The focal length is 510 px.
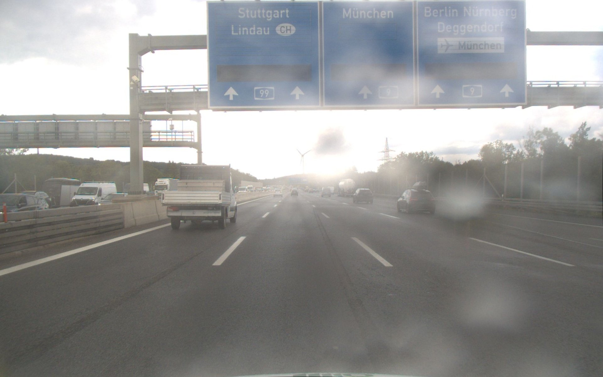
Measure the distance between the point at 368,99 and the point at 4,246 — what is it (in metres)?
19.7

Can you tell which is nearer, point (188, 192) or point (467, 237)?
point (467, 237)

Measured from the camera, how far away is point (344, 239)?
15873mm

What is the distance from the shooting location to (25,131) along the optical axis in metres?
48.3

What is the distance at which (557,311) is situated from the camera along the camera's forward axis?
6482 millimetres

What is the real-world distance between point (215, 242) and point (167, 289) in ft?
22.0

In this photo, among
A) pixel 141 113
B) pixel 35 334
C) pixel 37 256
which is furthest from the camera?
pixel 141 113

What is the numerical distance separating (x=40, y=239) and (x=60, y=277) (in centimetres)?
432

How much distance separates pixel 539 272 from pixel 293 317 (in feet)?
18.7

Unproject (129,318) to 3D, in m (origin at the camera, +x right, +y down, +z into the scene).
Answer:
(-2.12, 1.52, 6.07)

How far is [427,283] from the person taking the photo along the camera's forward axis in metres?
8.33

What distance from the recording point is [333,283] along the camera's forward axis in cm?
831

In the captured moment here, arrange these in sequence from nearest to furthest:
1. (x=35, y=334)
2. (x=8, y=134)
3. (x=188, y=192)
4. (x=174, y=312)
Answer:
(x=35, y=334), (x=174, y=312), (x=188, y=192), (x=8, y=134)

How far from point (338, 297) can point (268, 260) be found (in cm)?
399

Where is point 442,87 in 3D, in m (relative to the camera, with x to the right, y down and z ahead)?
(7.28, -5.02, 27.22)

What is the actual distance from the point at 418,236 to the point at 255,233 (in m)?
5.53

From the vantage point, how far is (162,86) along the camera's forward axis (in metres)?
26.2

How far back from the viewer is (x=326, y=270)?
9807mm

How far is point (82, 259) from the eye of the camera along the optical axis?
11.0 metres

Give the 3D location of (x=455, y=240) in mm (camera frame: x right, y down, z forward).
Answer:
(4575, 1605, 15512)

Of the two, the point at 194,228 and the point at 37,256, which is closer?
the point at 37,256

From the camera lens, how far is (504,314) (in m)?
6.36

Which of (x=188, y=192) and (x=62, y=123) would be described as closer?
(x=188, y=192)
